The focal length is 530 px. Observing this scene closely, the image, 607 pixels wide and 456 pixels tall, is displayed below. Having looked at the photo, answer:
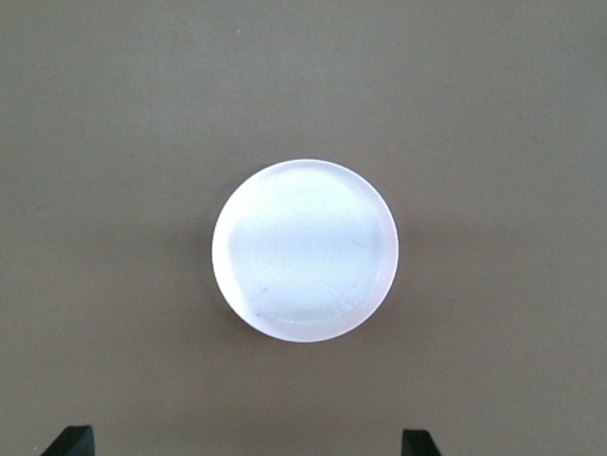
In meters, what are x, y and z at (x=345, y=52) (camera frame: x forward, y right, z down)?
(0.508, 0.040, -0.167)

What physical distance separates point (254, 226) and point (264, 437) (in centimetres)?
23.6

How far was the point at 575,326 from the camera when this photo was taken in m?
0.56

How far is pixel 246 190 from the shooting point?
1.685ft

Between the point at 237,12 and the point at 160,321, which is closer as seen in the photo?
the point at 237,12

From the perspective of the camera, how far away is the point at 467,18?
0.51 meters

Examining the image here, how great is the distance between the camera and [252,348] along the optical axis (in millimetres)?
550

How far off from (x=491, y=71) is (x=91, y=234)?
0.43 metres

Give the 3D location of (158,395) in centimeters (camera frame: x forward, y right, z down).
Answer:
(55.3, -15.7, 18.2)

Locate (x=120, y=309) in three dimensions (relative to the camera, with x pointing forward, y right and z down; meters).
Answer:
(0.536, -0.190, 0.085)

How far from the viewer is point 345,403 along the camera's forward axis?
565mm

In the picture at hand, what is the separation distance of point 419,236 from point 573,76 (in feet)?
0.70

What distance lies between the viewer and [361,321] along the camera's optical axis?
0.53 m

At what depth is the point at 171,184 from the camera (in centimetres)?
51.9

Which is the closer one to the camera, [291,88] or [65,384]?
[291,88]

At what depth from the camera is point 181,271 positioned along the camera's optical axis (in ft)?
1.75

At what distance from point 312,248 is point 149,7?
27.7cm

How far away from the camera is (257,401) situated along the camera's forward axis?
0.56 metres

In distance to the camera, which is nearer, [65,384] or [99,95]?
[99,95]

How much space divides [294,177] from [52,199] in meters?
0.24

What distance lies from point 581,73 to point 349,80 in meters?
0.23
